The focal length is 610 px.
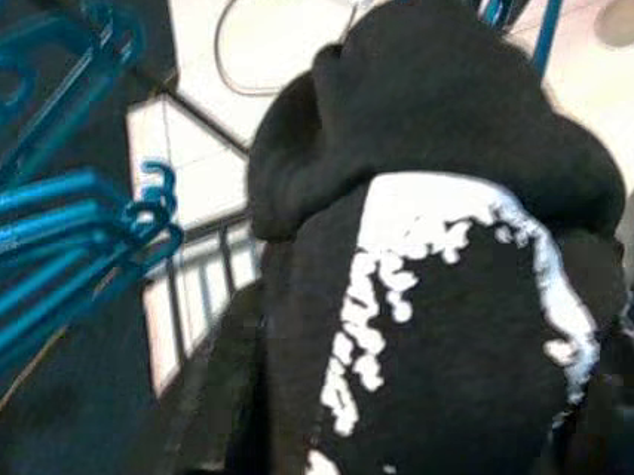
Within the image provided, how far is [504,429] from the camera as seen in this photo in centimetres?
6.1

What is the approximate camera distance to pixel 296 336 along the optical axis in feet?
0.230

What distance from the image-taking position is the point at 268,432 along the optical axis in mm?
66

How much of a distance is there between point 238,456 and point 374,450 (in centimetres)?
1.5

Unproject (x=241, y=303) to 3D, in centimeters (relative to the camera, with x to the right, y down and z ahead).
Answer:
(-0.9, 0.8, 7.2)

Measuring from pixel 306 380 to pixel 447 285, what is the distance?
19 millimetres

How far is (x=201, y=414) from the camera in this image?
0.065m

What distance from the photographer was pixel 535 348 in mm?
64

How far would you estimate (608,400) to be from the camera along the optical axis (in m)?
0.066

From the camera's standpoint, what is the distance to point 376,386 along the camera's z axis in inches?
2.66

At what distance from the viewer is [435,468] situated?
2.44 inches

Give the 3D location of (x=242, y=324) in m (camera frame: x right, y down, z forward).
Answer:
(-0.008, 0.010, 0.071)

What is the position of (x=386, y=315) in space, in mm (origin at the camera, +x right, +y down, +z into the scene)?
(8, 9, 68)

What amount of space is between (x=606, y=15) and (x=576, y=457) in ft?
3.260

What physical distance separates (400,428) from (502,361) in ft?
0.042

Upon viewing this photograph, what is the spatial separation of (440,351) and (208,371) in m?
0.026

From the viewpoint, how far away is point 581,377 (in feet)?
0.220

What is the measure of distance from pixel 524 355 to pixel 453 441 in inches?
0.46
